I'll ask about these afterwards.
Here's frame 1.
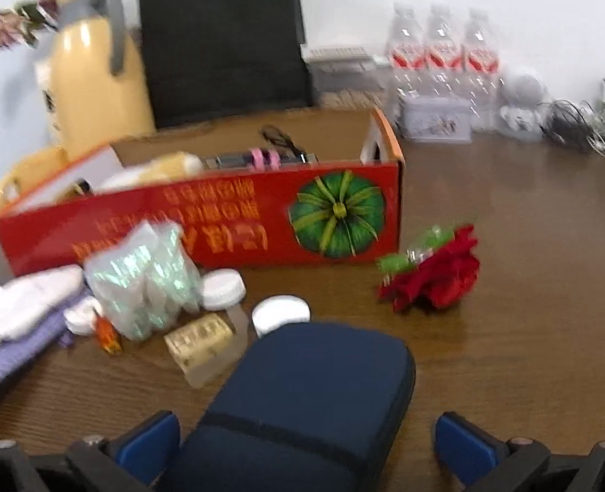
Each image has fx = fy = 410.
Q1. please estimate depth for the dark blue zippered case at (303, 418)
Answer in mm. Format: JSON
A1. {"value_mm": 118}

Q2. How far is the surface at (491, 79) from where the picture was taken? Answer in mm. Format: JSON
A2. {"value_mm": 584}

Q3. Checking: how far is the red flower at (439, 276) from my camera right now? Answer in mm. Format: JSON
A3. {"value_mm": 195}

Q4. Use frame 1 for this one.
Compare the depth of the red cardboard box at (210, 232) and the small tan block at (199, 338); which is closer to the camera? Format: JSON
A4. {"value": "small tan block"}

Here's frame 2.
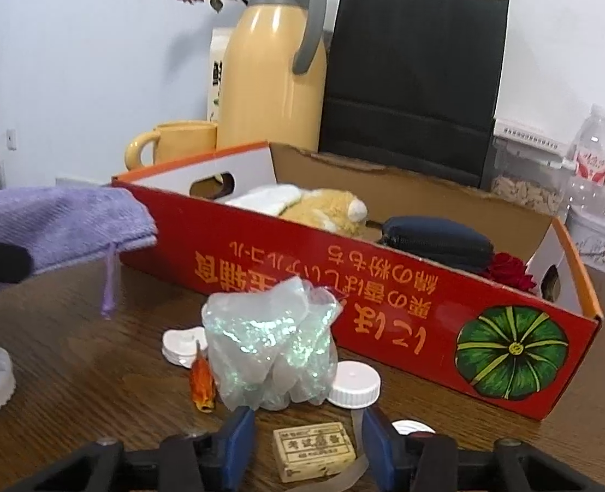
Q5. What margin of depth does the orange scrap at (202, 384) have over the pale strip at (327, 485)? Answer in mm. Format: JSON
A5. {"value_mm": 41}

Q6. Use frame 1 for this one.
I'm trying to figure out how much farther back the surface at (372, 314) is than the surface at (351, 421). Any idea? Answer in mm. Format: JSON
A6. {"value_mm": 98}

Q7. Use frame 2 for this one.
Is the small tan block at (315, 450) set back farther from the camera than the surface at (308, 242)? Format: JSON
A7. {"value": false}

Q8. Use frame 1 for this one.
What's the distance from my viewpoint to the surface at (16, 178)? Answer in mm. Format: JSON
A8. {"value_mm": 478}

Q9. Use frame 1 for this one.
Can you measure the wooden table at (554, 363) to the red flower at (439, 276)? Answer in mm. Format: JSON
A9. {"value_mm": 76}

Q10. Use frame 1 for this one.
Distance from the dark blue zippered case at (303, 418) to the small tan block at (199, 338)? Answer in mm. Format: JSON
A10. {"value_mm": 93}

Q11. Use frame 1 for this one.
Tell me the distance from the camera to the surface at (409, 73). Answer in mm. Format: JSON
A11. {"value_mm": 601}

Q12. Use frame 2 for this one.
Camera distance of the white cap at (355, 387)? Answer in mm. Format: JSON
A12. {"value_mm": 184}

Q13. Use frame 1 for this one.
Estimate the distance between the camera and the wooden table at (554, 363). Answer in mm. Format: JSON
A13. {"value_mm": 170}

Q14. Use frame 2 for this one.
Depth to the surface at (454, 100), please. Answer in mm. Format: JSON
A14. {"value_mm": 504}

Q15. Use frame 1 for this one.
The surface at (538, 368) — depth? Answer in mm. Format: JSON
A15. {"value_mm": 168}

